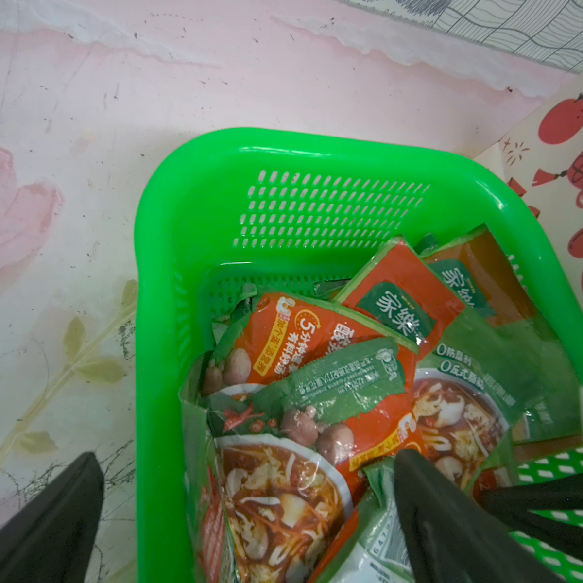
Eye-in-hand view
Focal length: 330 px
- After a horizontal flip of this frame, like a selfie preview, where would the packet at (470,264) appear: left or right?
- Left
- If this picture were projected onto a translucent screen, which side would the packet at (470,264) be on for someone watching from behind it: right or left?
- Left
